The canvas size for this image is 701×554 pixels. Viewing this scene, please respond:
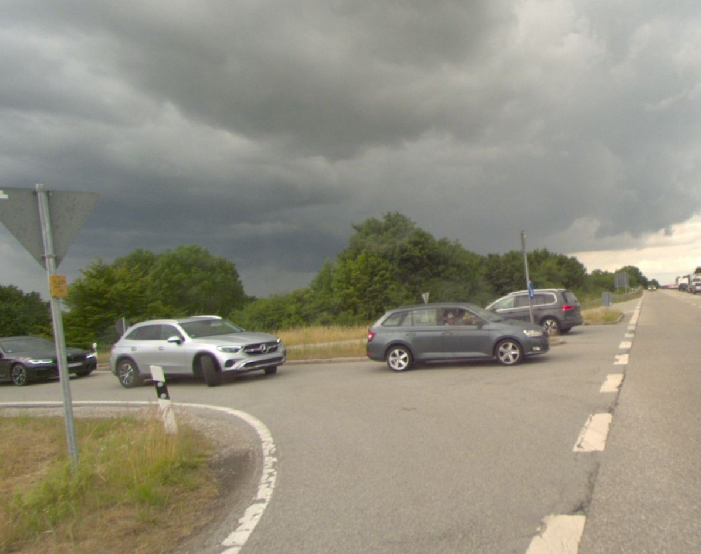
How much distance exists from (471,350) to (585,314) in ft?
23.8

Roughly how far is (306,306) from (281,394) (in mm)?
32059

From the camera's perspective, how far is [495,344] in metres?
10.5

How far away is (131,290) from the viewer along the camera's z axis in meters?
41.4

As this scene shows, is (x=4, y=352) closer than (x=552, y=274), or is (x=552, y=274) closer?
(x=4, y=352)

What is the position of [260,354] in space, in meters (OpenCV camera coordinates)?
(-1.84, 1.81, 13.56)

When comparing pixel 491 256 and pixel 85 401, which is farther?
pixel 491 256

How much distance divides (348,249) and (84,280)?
18585 millimetres

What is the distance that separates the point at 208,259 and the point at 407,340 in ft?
126

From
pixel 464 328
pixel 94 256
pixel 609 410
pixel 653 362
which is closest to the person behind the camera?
pixel 609 410

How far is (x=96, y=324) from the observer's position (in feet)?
136

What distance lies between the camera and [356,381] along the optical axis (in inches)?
482

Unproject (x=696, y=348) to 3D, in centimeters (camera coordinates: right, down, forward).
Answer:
(854, 176, 1146)

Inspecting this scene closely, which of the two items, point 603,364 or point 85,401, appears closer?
point 603,364

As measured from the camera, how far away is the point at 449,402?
8546 mm

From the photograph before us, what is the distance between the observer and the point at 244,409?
417 inches

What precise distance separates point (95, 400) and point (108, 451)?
26.1 ft

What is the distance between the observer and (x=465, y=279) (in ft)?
151

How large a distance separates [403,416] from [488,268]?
139 ft

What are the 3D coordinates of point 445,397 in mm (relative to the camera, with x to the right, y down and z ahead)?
(1654, 2040, 8998)

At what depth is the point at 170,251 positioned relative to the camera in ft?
164

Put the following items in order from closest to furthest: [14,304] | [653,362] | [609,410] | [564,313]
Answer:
[609,410] → [653,362] → [564,313] → [14,304]

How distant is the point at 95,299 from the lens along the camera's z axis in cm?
4119
